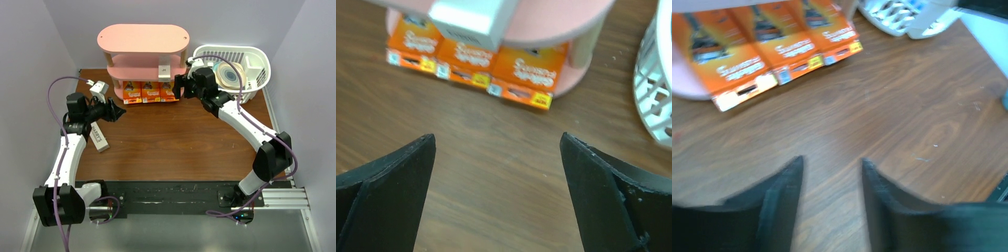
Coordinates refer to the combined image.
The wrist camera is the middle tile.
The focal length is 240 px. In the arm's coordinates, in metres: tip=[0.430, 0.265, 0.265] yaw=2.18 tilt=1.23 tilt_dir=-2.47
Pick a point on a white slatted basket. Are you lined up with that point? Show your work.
White slatted basket: pixel (664, 82)
Where the gripper would land, going straight down: (528, 172)
Offset right in the picture ≈ 0.149 m
Offset up in the picture ≈ 0.070 m
Picture right, in the arm's axes = (cos(yaw), sin(yaw)) = (cos(2.18), sin(2.18)) = (-0.572, 0.820)
Picture up, in the arm's axes = (-sin(yaw), cos(yaw)) = (-0.820, -0.572)
Move = offset right × picture right + offset up × picture up = 0.149 × (-0.572, 0.820) + 0.070 × (-0.820, -0.572) = (-0.143, 0.082) m
Target = tip + move = (0.430, 0.265) + (-0.143, 0.082) = (0.287, 0.347) m
Length of the move = √((-0.143)² + 0.082²) = 0.165 m
Lined up (within 0.02 m)? 0.165 ≥ 0.02, so no
